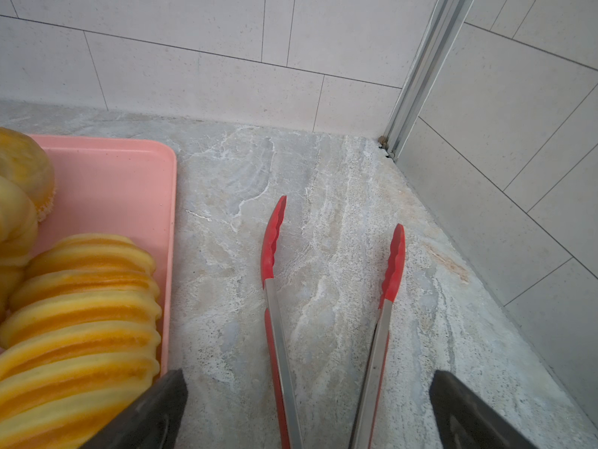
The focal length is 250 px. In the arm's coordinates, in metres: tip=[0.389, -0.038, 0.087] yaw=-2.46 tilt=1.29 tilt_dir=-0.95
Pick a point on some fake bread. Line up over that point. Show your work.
Fake bread: pixel (72, 323)
Going straight down, the gripper lands at: (280, 433)
Gap right in the image ~ -0.108 m
Gap up in the image ~ 0.031 m
Image right, in the arm's axes = (cos(yaw), sin(yaw)) = (cos(-2.46), sin(-2.46)) = (-0.777, -0.630)
Image up, in the arm's axes = (-sin(yaw), cos(yaw)) = (0.630, -0.777)
Move = gap right * image right + gap up * image up = -0.108 * (-0.777, -0.630) + 0.031 * (0.630, -0.777) = (0.103, 0.044) m
Target = tip + move = (0.389, -0.038) + (0.103, 0.044) = (0.492, 0.006) m
Length of the move = sqrt(0.103**2 + 0.044**2) = 0.112 m
Lined up before the move (within 0.02 m)? 0.112 >= 0.02, so no
